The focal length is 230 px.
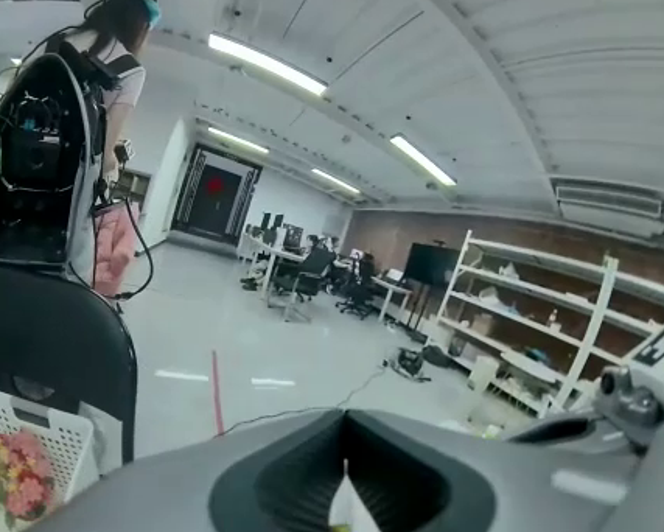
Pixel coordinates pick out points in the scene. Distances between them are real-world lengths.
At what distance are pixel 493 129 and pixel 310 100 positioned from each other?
220.3 cm

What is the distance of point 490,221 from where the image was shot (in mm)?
3588

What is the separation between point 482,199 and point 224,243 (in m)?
5.676

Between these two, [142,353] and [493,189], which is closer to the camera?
[142,353]

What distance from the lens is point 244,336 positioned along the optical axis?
199.1 cm

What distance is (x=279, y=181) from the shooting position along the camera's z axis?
5494mm

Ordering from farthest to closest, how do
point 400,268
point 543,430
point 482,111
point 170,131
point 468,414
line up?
point 400,268 > point 170,131 > point 482,111 > point 468,414 > point 543,430

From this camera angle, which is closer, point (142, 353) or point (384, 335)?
point (142, 353)

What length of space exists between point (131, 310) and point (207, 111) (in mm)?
3919

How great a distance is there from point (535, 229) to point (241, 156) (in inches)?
234.94

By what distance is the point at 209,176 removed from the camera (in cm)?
523.2

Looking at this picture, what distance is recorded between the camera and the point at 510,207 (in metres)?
3.349

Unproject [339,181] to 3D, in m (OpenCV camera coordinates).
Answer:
(0.166, -1.902, 5.159)

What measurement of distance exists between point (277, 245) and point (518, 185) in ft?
12.060

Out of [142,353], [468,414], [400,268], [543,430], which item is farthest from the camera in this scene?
[400,268]

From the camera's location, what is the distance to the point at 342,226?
632.4 centimetres

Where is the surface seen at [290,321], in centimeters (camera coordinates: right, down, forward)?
(-52.0, 67.4, 280.5)

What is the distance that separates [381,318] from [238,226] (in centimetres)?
393.9

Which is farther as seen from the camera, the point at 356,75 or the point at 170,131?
the point at 170,131

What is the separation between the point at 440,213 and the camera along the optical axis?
4.570 m

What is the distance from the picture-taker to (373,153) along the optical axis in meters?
3.974

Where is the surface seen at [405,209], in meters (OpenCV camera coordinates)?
(1.710, -1.364, 5.378)

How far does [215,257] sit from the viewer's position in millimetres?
5091
